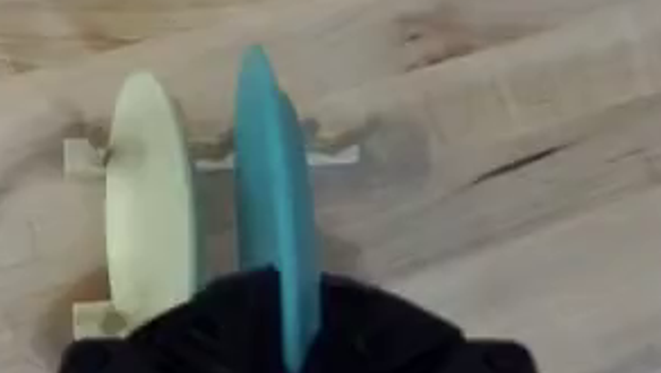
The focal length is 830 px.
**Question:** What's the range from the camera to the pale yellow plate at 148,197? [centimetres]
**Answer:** 27.7 centimetres

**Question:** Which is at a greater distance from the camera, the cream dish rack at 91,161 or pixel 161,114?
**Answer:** the cream dish rack at 91,161

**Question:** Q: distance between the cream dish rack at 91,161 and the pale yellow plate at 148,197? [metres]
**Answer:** 0.070 metres

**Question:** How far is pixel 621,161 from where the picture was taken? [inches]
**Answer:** 16.6 inches

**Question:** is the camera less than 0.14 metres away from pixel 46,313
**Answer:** no

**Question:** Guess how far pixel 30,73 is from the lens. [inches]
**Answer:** 13.6 inches

